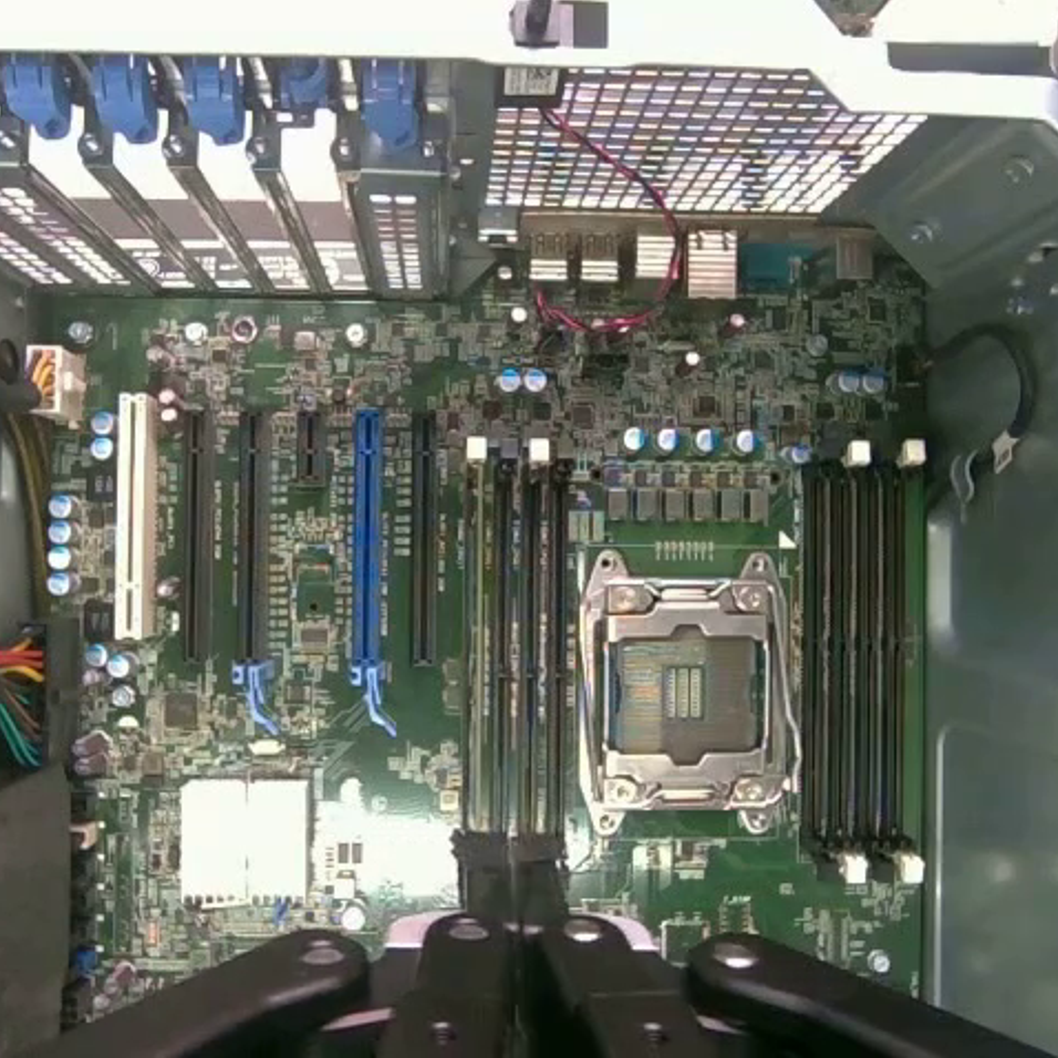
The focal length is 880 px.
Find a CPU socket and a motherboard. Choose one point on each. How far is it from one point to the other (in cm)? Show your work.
CPU socket: at (685, 693), depth: about 31.8 cm
Motherboard: at (426, 572), depth: about 31.7 cm
Difference in the image plane: about 10.4 cm
Depth difference = 31.8 - 31.7 = 0.1 cm
Distance = sqrt(difference in the image plane^2 + depth difference^2) = sqrt(10.4^2 + 0.1^2) = 10.4 cm
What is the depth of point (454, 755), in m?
0.317
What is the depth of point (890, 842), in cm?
31.3
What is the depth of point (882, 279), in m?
0.326
